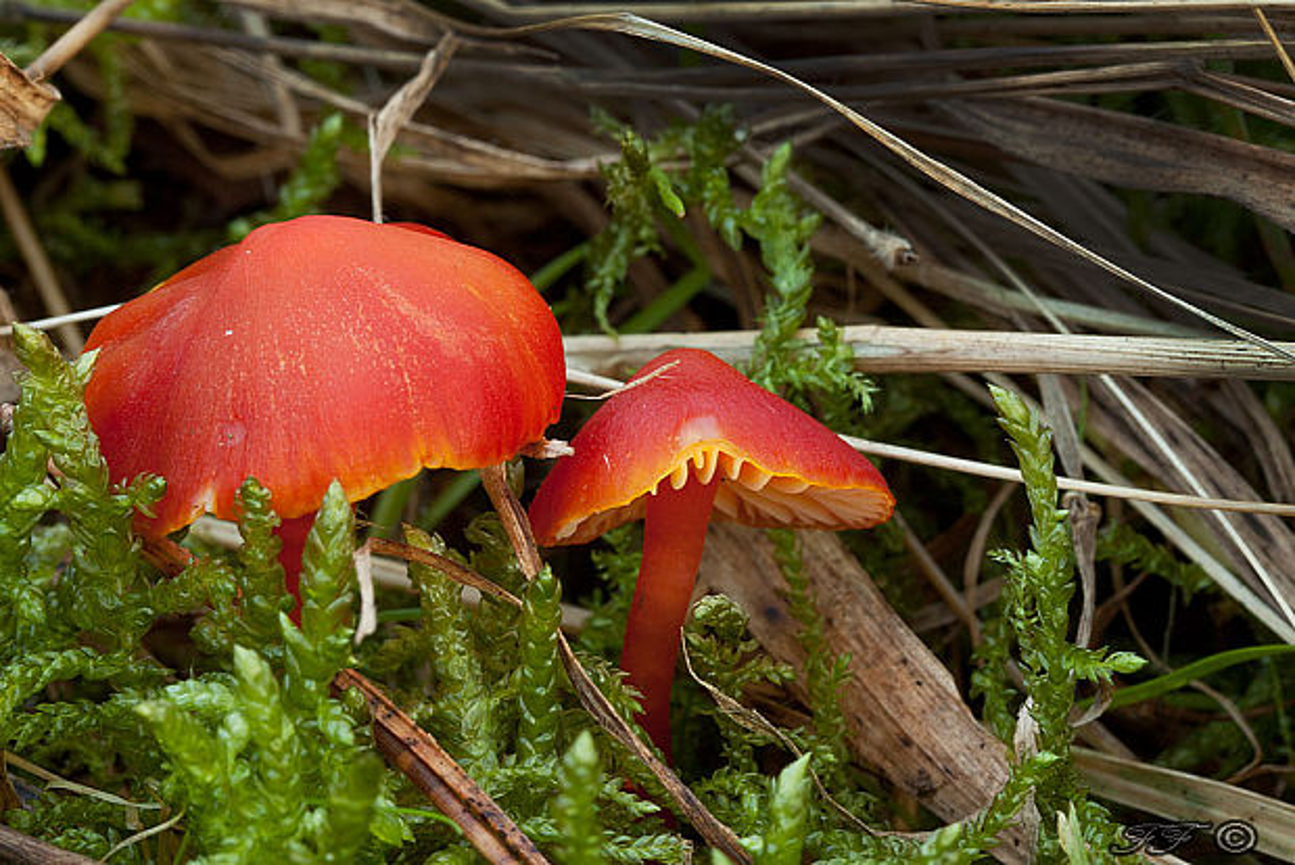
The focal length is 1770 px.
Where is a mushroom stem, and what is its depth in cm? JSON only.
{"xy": [665, 596], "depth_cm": 11.2}
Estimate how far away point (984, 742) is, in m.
0.115
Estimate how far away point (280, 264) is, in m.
0.100
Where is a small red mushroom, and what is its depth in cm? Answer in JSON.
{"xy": [320, 370], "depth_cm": 9.7}
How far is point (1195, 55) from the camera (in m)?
0.124
